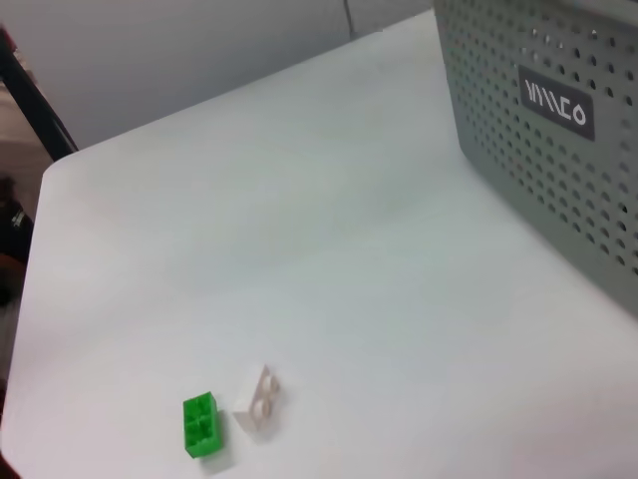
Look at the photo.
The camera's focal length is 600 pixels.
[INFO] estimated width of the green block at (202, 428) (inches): 0.7
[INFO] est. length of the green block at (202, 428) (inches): 1.2
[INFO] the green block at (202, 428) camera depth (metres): 0.316
